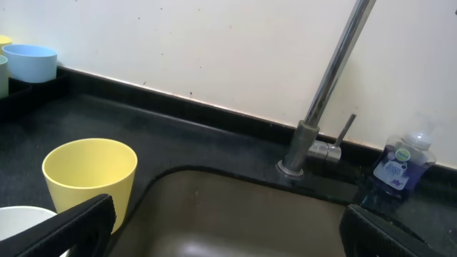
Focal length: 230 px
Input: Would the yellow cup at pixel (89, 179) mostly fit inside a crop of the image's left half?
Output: Yes.
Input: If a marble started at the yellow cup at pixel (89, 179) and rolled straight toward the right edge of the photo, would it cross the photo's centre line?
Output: Yes.
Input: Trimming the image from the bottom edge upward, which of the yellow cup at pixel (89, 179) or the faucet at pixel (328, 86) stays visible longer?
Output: The faucet.
